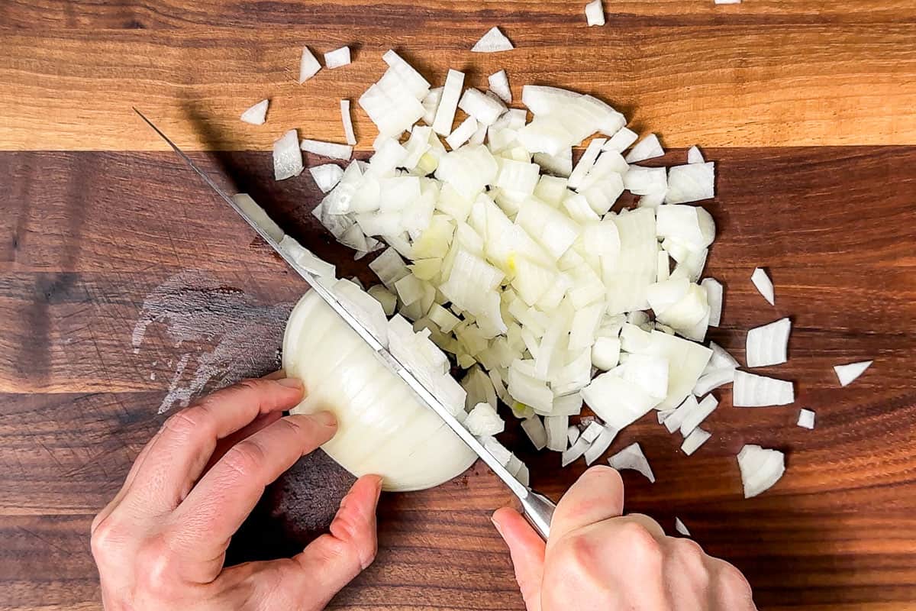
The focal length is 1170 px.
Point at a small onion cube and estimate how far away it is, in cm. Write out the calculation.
Location: (760, 391)
Opposite edges: (732, 389), (794, 394)
Size in pixels = sqrt((794 - 732)**2 + (394 - 389)**2) = 62 px
Real size ~ 2.3 cm
Distance = focal length * real size / size in pixels = 1170 * 2.3 / 62 = 43.4 cm
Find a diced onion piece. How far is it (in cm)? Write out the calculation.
Location: (448, 102)
Opposite edges: (440, 133), (457, 70)
Size in pixels = sqrt((457 - 440)**2 + (133 - 70)**2) = 65 px
Real size ~ 2.4 cm
Distance = focal length * real size / size in pixels = 1170 * 2.4 / 65 = 43.2 cm
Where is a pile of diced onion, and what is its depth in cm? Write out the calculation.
Location: (537, 266)
Opposite edges: (343, 120), (779, 454)
Size in pixels = sqrt((779 - 343)**2 + (454 - 120)**2) = 549 px
Real size ~ 19.9 cm
Distance = focal length * real size / size in pixels = 1170 * 19.9 / 549 = 42.4 cm
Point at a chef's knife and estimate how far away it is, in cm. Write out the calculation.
Location: (273, 237)
Opposite edges: (137, 111), (548, 533)
Size in pixels = sqrt((548 - 137)**2 + (533 - 111)**2) = 589 px
Real size ~ 20.0 cm
Distance = focal length * real size / size in pixels = 1170 * 20.0 / 589 = 39.7 cm
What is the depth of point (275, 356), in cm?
43.0
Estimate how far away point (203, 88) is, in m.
0.432
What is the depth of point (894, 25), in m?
0.431
